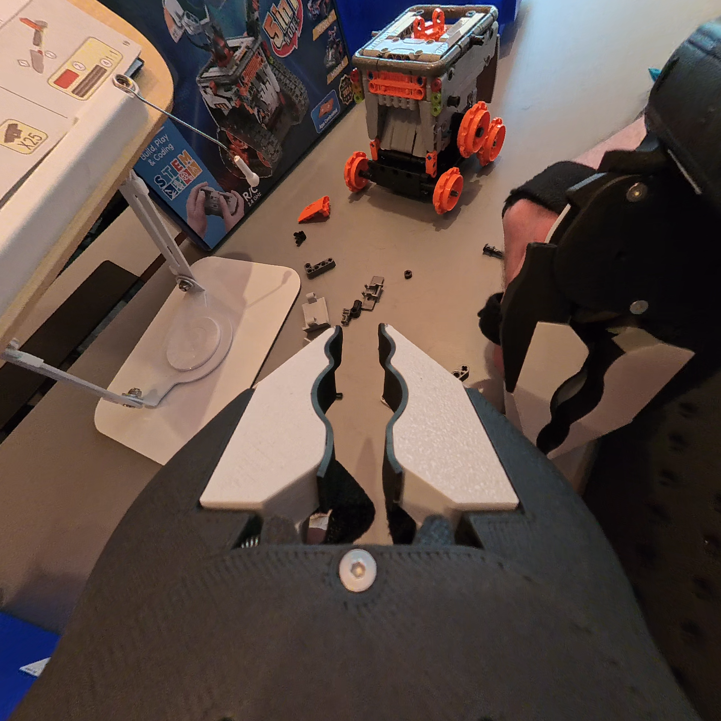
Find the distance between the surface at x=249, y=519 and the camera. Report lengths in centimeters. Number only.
6.1
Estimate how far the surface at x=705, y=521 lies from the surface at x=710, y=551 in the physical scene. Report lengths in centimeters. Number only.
1.3
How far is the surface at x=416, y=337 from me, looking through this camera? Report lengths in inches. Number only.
10.4
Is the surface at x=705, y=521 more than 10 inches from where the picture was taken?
No
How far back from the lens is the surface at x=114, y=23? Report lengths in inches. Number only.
8.4
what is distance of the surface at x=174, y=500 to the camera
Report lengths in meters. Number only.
0.064
